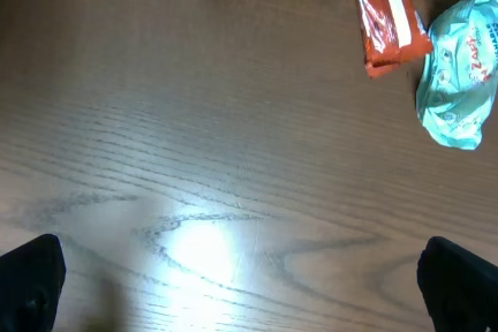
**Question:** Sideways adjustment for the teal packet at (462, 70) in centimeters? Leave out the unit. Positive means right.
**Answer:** 16.7

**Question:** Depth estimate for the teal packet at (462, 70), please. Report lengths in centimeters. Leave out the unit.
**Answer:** 27.5

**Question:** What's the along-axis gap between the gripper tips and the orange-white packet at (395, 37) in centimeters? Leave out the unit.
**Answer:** 20.3

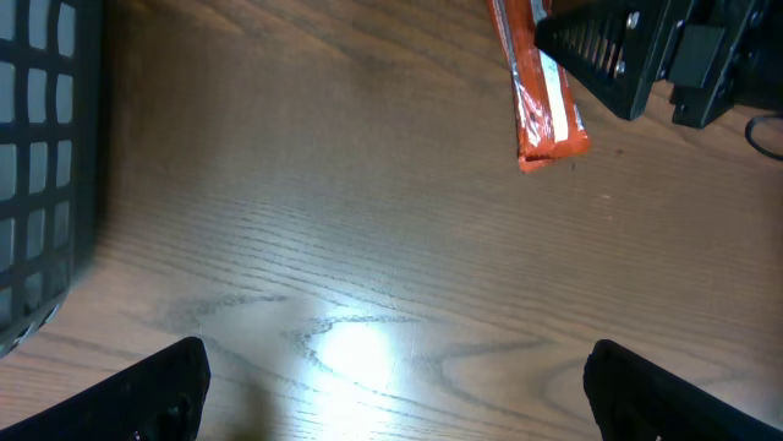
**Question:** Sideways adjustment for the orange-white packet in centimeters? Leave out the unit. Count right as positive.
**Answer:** 11.6

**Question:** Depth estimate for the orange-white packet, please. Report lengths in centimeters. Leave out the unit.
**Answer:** 28.8

